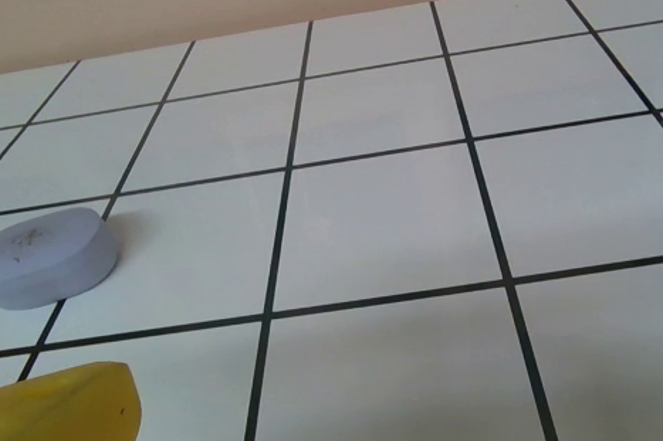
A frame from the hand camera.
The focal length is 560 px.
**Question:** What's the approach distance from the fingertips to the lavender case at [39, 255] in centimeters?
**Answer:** 13.5 centimeters

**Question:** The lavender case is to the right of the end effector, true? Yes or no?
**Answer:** No

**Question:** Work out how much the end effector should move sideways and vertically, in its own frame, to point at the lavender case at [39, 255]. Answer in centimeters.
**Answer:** Left 16.1 centimeters, down 6.5 centimeters

